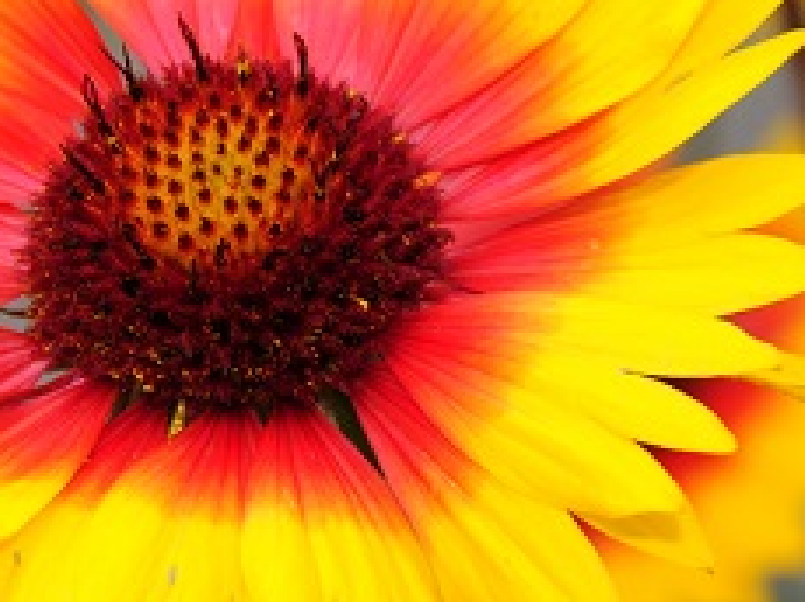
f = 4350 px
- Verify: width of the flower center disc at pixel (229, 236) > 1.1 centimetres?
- yes
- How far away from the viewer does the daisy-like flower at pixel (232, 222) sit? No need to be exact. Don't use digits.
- twenty-seven centimetres
